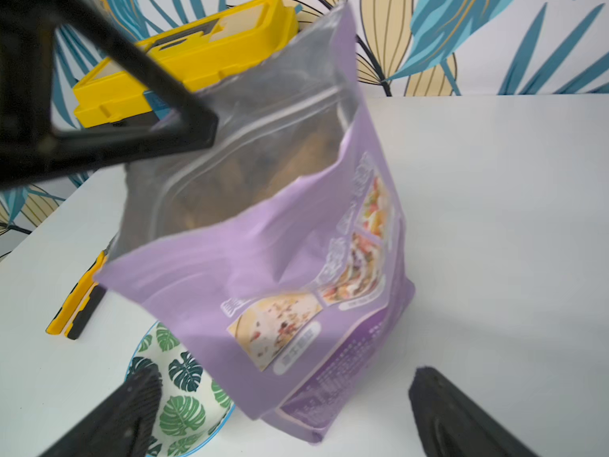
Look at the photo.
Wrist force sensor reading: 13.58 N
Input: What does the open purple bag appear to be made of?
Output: The bag appears to be made of flexible plastic film with a silvery inner surface.
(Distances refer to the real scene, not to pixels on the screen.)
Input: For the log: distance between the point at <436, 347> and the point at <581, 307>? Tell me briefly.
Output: ~12.4 centimeters
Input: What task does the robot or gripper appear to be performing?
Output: Handling an open food bag, possibly to pour its contents
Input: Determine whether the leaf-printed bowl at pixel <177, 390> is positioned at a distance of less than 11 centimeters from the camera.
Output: Nope.
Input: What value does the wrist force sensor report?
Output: 13.58 N
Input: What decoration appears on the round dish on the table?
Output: The dish is decorated with a pattern of green leaves on a white background.
